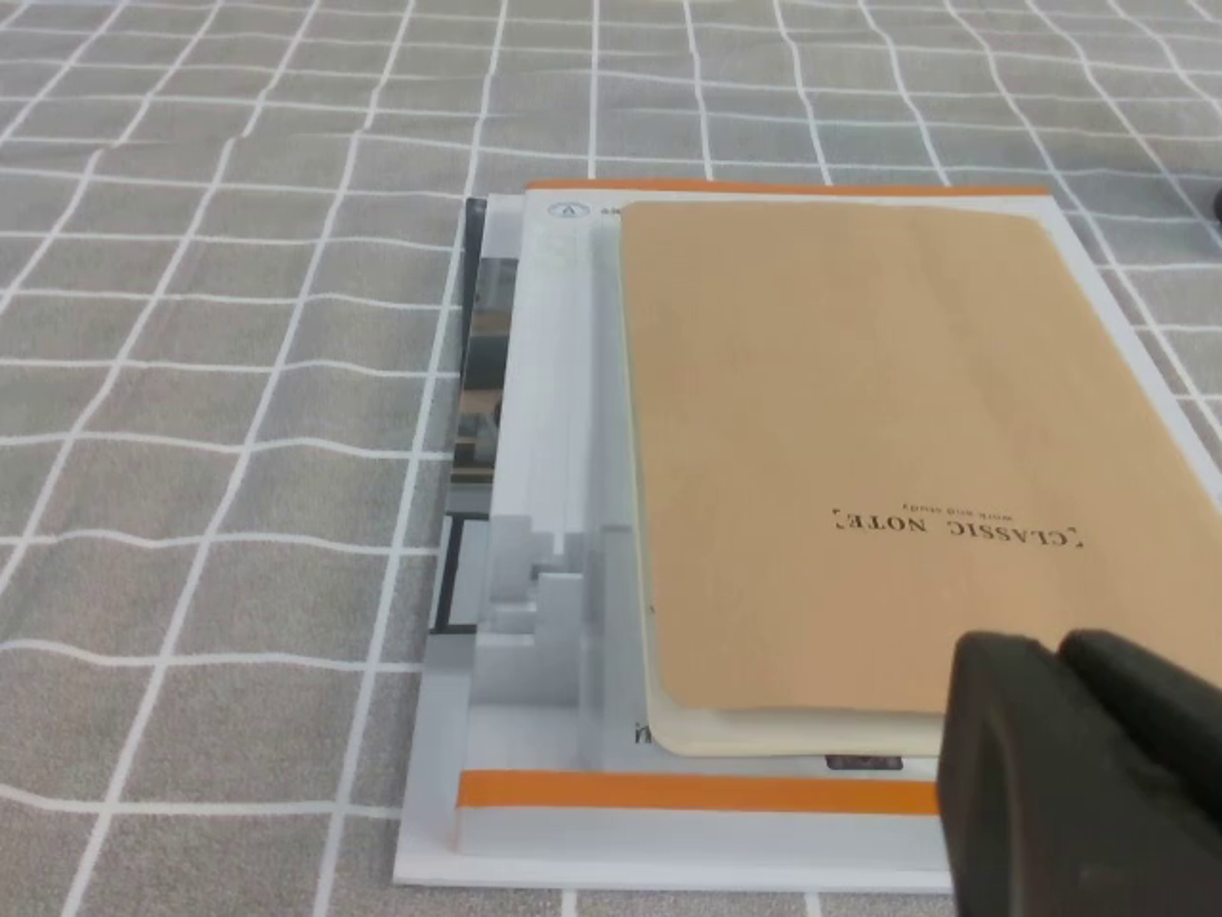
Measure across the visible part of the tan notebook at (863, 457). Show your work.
True span ≈ 14.1 cm
Edge pixels: (638, 457), (1180, 457)
Span in pixels = 1180 − 638 = 542 px
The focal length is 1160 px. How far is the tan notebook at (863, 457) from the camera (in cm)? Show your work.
Depth = focal length × true span ÷ span in pixels = 1160 × 14.1 ÷ 542 = 30.2 cm
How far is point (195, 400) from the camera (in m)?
0.364
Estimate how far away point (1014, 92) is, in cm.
57.4
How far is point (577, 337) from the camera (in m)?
0.356
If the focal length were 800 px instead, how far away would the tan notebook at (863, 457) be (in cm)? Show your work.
Depth = focal length × true span ÷ span in pixels = 800 × 14.1 ÷ 542 = 20.8 cm
